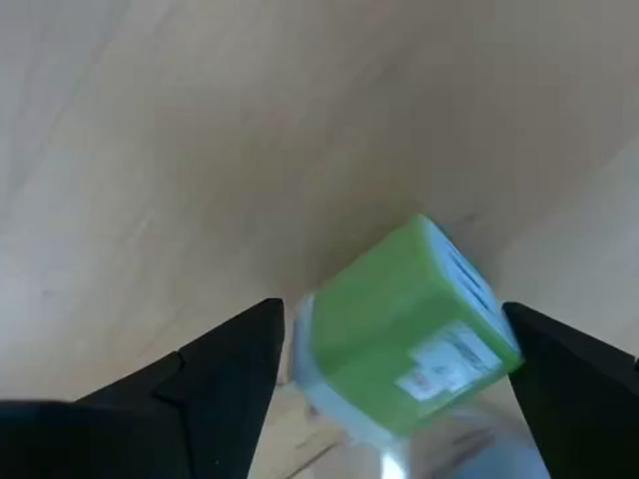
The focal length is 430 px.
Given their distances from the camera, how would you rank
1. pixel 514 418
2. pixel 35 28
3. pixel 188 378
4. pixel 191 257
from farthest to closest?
1. pixel 514 418
2. pixel 191 257
3. pixel 35 28
4. pixel 188 378

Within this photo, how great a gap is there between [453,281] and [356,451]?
0.091 metres

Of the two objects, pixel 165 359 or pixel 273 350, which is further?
pixel 273 350

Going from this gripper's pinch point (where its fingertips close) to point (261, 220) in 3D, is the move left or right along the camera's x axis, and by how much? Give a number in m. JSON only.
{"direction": "left", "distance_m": 0.032}

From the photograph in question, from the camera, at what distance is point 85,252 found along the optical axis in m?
0.111

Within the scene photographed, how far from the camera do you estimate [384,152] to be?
0.094 m

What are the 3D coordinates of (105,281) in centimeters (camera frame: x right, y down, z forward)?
(-5.5, 1.1, 11.5)

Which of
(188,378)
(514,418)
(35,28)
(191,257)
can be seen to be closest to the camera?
(188,378)

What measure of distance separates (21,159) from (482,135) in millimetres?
102

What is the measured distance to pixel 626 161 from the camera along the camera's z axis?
92mm

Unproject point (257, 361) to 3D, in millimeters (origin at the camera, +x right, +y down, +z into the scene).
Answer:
(-12, 24, 87)

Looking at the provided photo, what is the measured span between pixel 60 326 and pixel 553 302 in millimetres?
135

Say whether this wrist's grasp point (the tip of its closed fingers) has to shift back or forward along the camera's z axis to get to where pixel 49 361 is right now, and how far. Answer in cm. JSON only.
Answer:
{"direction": "forward", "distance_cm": 2.1}

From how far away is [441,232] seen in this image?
0.100 metres

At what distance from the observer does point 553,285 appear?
0.356 ft

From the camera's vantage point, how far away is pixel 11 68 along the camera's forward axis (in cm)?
9.1

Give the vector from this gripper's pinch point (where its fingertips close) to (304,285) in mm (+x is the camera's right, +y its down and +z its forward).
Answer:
(-22, -8, 4)

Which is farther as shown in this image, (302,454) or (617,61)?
(302,454)

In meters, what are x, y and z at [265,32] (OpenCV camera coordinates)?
(-0.010, -0.040, 0.084)

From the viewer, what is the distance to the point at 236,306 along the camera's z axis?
0.117 metres

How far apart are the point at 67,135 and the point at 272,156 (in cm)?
4.4

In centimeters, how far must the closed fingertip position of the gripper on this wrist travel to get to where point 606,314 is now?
6.1

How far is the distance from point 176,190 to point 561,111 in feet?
0.284

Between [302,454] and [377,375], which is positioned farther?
[302,454]

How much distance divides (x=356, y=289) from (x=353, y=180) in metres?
0.025

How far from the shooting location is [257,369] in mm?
87

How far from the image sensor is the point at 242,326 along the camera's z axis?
8.8 centimetres
